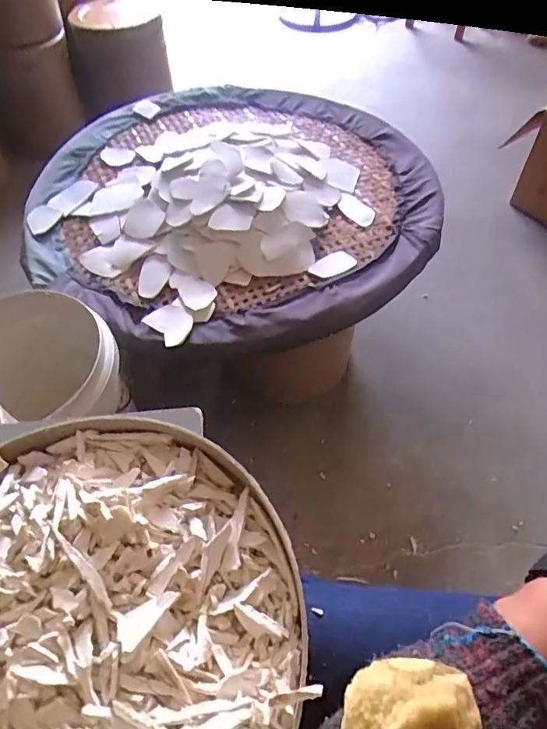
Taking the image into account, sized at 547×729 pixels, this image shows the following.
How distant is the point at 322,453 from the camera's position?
3.129ft

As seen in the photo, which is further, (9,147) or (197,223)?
(9,147)

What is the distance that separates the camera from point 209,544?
1.146 feet

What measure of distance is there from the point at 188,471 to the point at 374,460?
0.627 meters

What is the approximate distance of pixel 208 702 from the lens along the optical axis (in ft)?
0.971

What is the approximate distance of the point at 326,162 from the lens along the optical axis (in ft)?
3.300

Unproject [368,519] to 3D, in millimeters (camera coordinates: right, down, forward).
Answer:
(176, 285, 895)

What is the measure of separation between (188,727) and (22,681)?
0.100 m

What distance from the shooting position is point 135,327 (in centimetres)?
82.6

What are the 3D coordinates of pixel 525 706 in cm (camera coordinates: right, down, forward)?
(11.5, 15.7, 22.2)

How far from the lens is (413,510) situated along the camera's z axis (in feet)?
2.935

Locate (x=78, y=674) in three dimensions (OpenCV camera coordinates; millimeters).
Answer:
(-118, 187, 293)

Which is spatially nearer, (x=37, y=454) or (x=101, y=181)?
(x=37, y=454)

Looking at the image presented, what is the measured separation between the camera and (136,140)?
1.135m

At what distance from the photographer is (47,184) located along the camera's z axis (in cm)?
106.5

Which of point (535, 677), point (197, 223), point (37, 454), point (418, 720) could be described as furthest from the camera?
point (197, 223)

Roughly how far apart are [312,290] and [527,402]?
1.816ft

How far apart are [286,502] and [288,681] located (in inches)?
24.55

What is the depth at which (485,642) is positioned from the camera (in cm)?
24.7

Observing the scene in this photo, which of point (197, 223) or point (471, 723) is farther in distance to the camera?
point (197, 223)

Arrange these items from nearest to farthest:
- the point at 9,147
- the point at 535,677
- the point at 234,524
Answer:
the point at 535,677 → the point at 234,524 → the point at 9,147

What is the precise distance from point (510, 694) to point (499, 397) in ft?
2.883

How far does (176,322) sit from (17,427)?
40.5 centimetres
